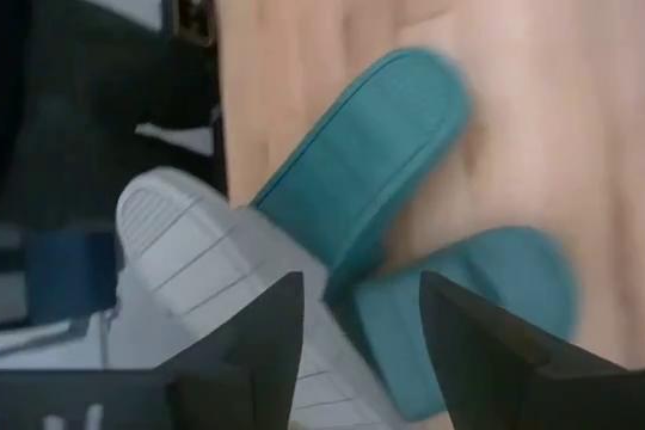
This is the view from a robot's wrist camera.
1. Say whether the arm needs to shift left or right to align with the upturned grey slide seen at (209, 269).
Left.
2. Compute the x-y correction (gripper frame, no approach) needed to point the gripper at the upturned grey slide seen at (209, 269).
Left 8.1cm and down 5.1cm.
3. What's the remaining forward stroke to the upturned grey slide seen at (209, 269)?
10.4cm.
